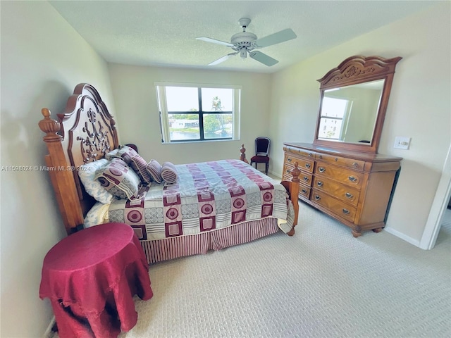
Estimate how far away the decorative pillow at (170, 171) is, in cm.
204.1
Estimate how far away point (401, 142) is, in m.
2.046
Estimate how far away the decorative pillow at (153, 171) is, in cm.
210.2
